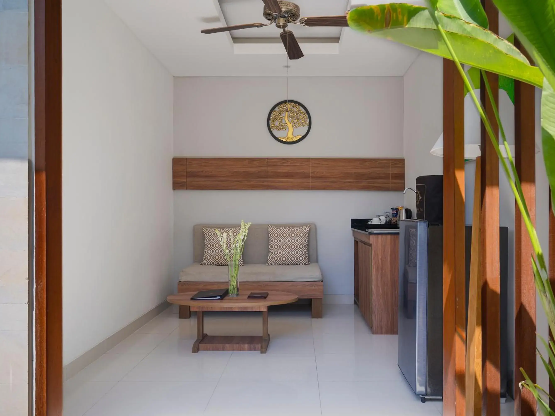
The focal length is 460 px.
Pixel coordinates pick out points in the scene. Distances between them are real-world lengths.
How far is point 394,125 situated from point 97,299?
13.3 feet

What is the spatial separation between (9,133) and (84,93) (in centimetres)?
163

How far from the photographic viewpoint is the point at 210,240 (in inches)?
219

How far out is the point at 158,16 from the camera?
4.09m

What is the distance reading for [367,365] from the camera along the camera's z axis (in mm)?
3310

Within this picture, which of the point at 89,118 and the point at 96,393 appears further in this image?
the point at 89,118

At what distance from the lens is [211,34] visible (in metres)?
4.54

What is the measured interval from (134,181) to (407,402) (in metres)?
3.16

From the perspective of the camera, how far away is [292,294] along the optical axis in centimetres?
422

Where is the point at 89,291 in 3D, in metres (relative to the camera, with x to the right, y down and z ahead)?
(-1.40, 0.63, 3.48)

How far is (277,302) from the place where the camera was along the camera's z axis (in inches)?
145

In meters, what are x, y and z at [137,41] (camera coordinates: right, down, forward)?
(-1.38, -1.64, 4.59)

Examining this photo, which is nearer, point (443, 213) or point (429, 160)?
point (443, 213)

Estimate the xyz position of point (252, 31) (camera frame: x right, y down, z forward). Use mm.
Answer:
(-265, -1848, 4851)

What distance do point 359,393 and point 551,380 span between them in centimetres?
176

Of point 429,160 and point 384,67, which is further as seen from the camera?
point 384,67

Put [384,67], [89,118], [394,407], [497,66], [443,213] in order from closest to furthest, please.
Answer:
[497,66] < [443,213] < [394,407] < [89,118] < [384,67]

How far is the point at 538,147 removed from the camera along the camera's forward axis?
2235mm

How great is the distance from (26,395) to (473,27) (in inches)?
81.8

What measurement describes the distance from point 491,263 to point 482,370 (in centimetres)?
39

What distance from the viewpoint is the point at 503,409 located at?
253 cm

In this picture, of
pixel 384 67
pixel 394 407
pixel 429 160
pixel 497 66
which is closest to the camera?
pixel 497 66

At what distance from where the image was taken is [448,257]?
1669 mm
